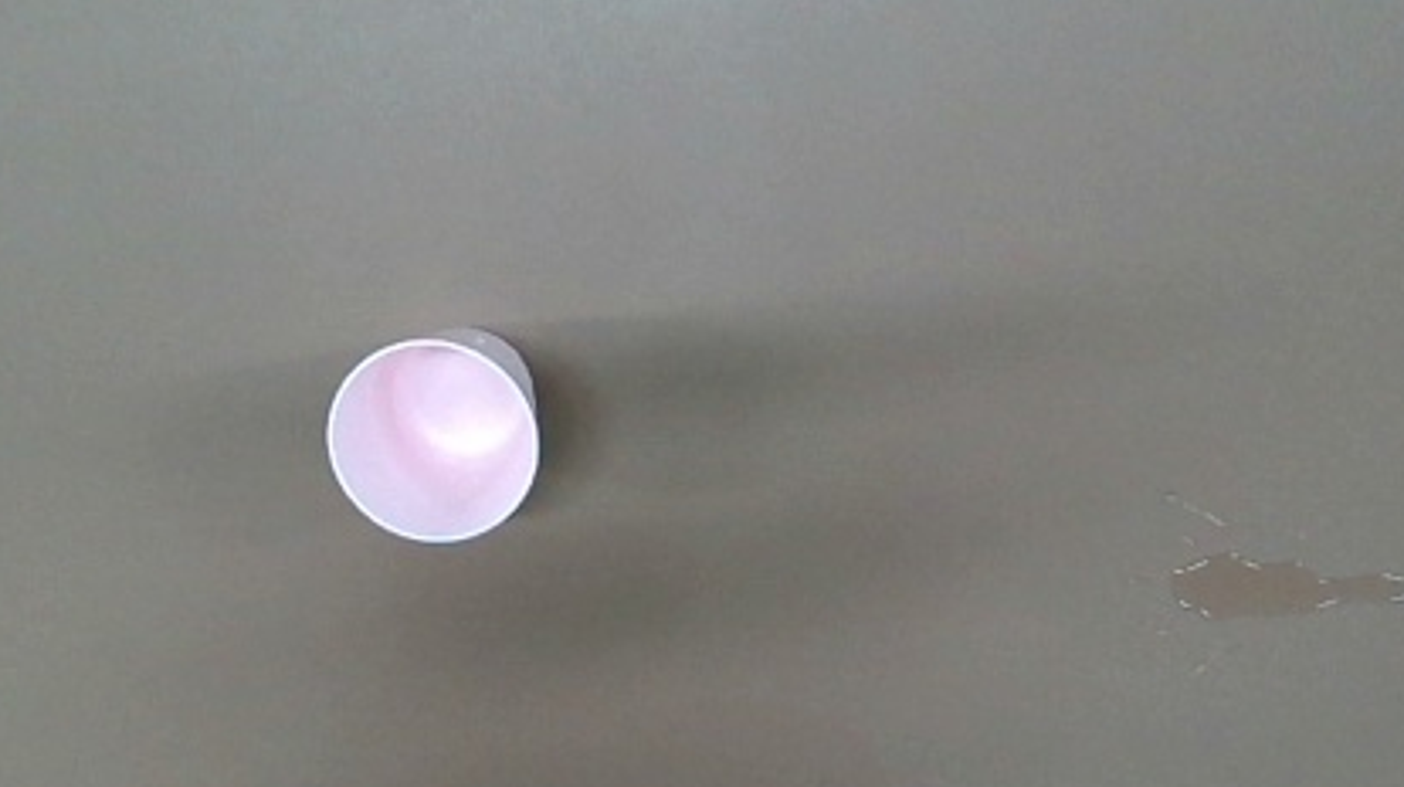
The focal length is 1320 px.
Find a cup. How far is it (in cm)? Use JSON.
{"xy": [432, 422], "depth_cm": 54.0}
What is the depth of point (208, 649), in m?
0.59
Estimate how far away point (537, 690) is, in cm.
59.5
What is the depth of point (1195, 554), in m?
0.58
